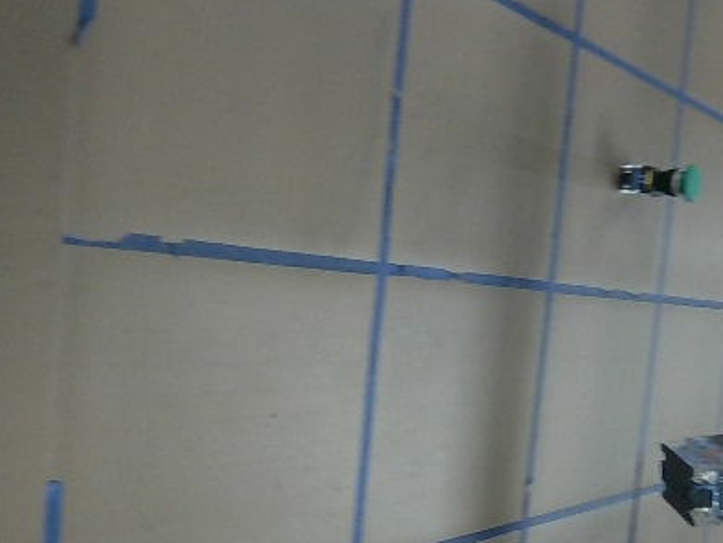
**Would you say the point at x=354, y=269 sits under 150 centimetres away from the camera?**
yes

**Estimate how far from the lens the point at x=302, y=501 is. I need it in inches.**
Depth: 24.6 inches.

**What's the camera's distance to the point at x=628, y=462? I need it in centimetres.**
Roughly 97.9 centimetres.

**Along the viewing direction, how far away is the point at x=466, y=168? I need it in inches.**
Roughly 28.2 inches from the viewpoint.

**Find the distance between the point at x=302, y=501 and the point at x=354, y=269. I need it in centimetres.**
About 17.6 centimetres, straight-line.

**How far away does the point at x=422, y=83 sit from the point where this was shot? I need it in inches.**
The depth is 26.4 inches.

